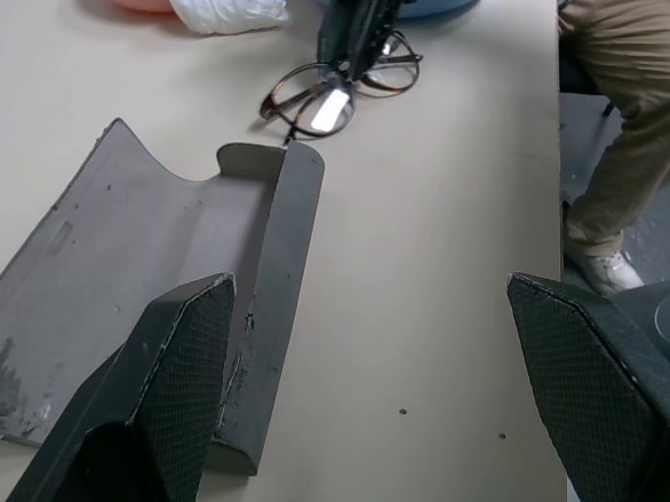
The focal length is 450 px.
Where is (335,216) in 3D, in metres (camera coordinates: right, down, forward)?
(0.000, -0.018, 0.238)

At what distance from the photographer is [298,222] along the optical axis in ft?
0.66

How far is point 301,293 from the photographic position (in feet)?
0.68

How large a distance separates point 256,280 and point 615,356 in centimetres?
12.4

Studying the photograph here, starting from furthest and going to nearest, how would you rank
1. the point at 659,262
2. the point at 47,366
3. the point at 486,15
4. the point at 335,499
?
the point at 659,262
the point at 486,15
the point at 47,366
the point at 335,499

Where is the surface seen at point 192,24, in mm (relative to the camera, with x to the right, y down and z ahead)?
(-119, -190, 373)

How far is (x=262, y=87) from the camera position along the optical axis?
0.32 m

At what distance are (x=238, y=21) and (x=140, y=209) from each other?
213 millimetres

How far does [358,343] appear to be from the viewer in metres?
0.19

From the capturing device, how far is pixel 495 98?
304mm

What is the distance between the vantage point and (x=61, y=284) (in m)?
0.21

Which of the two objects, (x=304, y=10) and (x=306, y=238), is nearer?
(x=306, y=238)

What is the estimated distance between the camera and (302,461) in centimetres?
16.1

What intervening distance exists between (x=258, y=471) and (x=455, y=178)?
0.18 meters

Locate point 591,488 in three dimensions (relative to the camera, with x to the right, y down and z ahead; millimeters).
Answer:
(41, 38, 71)

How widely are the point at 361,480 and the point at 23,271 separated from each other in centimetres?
16.3

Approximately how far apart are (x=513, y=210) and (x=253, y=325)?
153 mm

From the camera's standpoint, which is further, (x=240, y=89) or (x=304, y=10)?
(x=304, y=10)

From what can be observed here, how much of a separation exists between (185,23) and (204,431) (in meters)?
0.39

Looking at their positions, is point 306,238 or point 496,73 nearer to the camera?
point 306,238

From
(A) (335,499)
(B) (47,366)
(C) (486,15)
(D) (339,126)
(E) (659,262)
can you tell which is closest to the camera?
(A) (335,499)

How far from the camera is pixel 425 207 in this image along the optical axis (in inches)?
9.50

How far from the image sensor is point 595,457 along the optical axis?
7.0 cm
